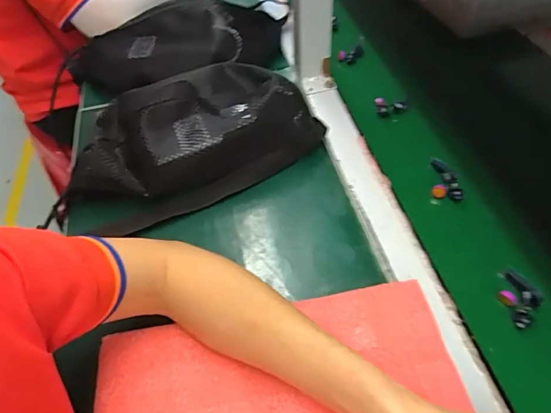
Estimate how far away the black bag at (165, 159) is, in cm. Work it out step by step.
Opposite edges: (39, 227), (323, 126)
Real span: about 31.8 cm
Apparent span = sqrt((323 - 39)^2 + (227 - 126)^2) = 301 px
Focal length: about 420 px
Distance = focal length * real span / apparent span = 420 * 31.8 / 301 = 44.4 cm
